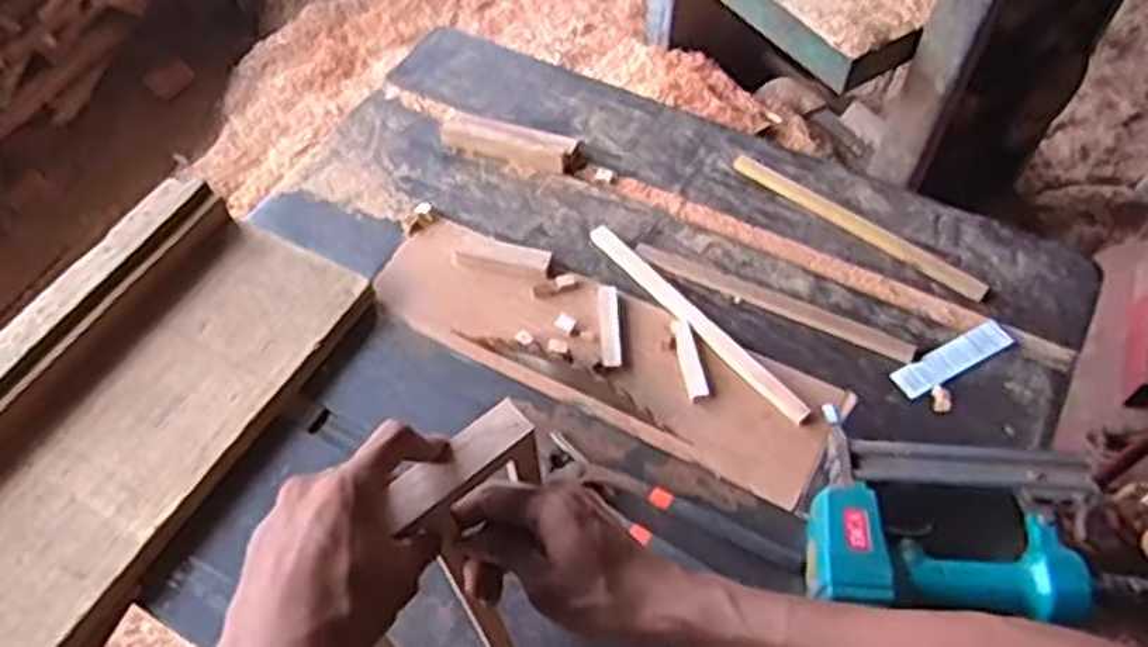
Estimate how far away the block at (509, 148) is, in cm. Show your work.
Edge pixels: (439, 131), (577, 164)
Physical size: about 15.2 cm
Apparent size = sqrt((577 - 439)^2 + (164 - 131)^2) = 142 px
Focal length: about 940 px
Depth = focal length * physical size / apparent size = 940 * 15.2 / 142 = 100.6 cm
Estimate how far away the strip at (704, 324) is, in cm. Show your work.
Edge pixels: (592, 229), (805, 419)
Physical size: about 26.5 cm
Apparent size = sqrt((805 - 592)^2 + (419 - 229)^2) = 285 px
Depth = focal length * physical size / apparent size = 940 * 26.5 / 285 = 87.4 cm
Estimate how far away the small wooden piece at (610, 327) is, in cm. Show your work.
Edge pixels: (607, 286), (613, 368)
Physical size: about 7.6 cm
Apparent size = sqrt((613 - 607)^2 + (368 - 286)^2) = 82 px
Depth = focal length * physical size / apparent size = 940 * 7.6 / 82 = 87.1 cm
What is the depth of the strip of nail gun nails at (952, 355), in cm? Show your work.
Edge pixels: (898, 389), (1004, 330)
Physical size: about 11.0 cm
Apparent size = sqrt((1004 - 898)^2 + (389 - 330)^2) = 121 px
Depth = focal length * physical size / apparent size = 940 * 11.0 / 121 = 85.5 cm
